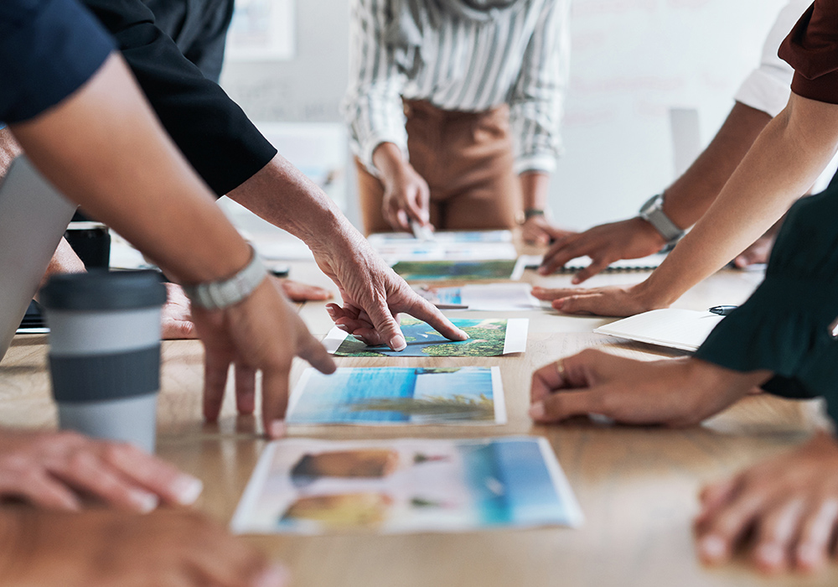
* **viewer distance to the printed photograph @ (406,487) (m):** 0.783
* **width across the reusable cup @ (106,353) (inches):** 3.1
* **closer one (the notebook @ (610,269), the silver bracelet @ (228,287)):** silver bracelet
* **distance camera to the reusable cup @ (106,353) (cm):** 77.5
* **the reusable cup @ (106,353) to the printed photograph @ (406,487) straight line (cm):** 23.1
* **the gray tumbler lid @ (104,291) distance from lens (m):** 0.765
